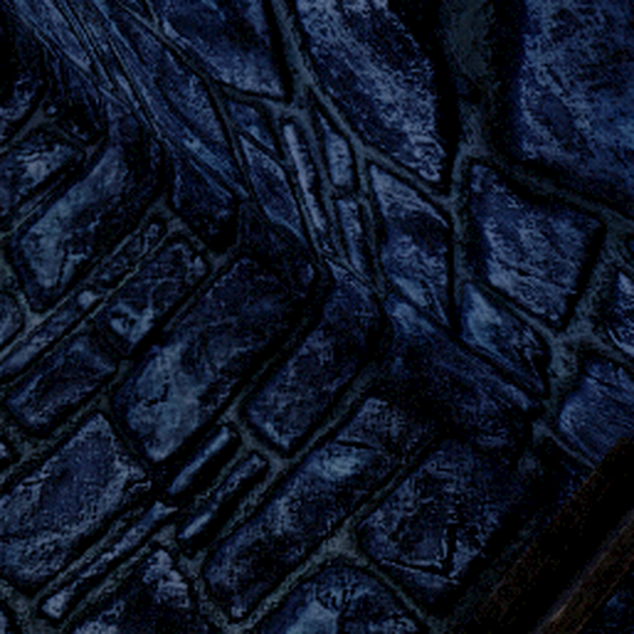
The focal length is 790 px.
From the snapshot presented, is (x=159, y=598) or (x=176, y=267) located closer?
(x=159, y=598)

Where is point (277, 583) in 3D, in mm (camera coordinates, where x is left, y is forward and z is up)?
(202, 3931, -1269)

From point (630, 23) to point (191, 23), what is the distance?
5.93 feet

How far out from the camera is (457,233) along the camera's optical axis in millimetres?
2453

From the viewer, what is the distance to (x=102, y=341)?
14.9ft

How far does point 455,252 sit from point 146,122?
8.12 feet

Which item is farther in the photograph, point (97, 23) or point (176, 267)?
point (176, 267)

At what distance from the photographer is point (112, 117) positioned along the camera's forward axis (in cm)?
479

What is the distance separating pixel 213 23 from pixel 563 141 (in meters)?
1.38

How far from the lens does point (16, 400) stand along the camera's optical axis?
4480 mm

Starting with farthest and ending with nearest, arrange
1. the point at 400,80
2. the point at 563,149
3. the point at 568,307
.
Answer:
the point at 568,307 > the point at 400,80 > the point at 563,149

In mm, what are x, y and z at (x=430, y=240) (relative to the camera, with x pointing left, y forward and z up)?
(-374, 2660, 266)

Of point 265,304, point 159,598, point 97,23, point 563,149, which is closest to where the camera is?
point 563,149

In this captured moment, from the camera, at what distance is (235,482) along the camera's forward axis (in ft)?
13.6

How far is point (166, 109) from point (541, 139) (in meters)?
2.56

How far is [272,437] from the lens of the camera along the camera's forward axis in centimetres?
420

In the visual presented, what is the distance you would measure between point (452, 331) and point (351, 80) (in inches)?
53.7

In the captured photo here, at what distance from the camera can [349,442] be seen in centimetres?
414

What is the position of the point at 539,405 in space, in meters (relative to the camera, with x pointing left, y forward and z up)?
(-0.85, 3.16, -0.33)

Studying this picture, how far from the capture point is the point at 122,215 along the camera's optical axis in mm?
4859

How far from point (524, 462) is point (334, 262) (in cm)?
126

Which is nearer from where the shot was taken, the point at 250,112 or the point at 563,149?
the point at 563,149

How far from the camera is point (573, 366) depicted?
2.60m
